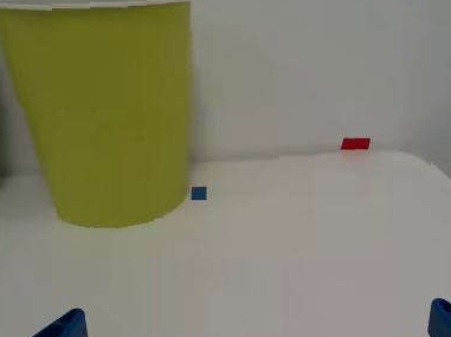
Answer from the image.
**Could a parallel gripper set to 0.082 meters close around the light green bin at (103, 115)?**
no

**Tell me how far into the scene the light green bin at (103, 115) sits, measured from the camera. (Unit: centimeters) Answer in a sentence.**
From where the picture was taken, the light green bin at (103, 115) is about 44.2 centimeters away.

